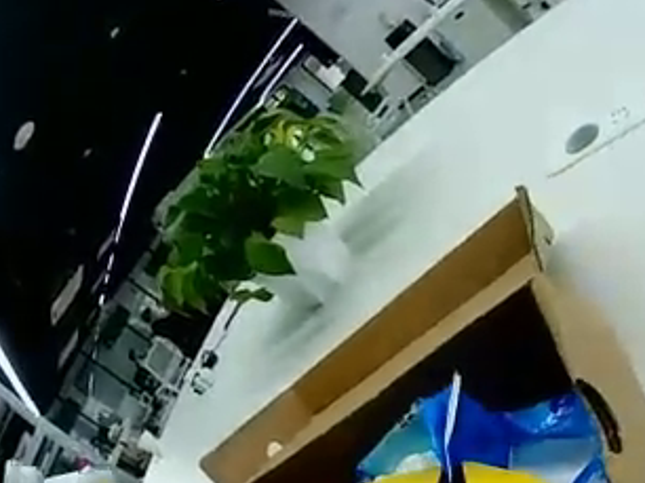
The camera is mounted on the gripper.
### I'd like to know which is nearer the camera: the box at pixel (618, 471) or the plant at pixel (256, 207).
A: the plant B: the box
B

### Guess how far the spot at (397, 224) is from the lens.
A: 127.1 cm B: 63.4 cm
B

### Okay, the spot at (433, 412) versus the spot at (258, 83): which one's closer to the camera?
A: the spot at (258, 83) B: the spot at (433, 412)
B

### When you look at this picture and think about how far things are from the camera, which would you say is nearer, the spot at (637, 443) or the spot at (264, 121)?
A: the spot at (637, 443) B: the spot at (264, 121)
A

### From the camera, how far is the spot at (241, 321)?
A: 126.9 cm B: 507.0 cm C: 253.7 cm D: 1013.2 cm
A

